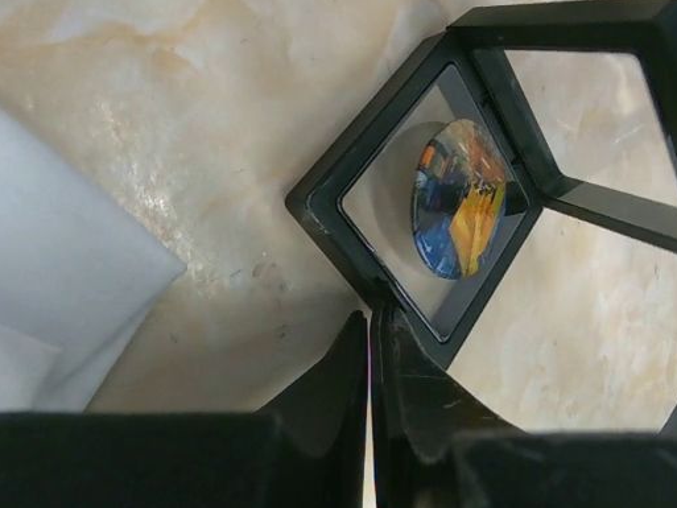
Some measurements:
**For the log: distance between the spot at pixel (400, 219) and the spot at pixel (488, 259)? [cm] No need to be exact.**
That's roughly 3 cm.

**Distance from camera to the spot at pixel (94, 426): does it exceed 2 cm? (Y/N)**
Y.

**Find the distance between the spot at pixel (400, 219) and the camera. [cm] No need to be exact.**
Around 15 cm.

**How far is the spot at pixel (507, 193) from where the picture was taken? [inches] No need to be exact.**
Around 7 in.

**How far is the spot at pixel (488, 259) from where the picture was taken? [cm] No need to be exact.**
Maybe 17 cm.

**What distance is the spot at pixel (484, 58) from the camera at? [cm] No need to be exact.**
16 cm from the camera.

